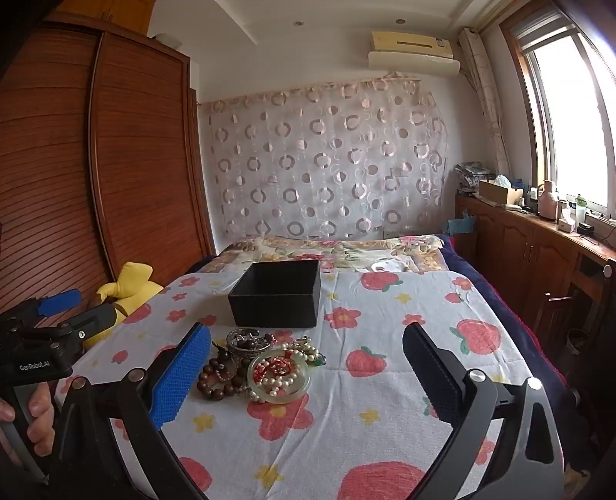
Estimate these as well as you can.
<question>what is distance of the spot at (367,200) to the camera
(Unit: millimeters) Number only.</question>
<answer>2059</answer>
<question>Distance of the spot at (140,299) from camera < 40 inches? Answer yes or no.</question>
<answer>Yes</answer>
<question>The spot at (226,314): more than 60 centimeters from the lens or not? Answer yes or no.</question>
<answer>No</answer>
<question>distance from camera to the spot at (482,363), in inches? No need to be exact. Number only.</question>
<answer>8</answer>
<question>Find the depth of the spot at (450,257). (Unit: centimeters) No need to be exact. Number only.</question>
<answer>109</answer>
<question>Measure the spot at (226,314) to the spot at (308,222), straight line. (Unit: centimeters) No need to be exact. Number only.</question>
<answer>189</answer>
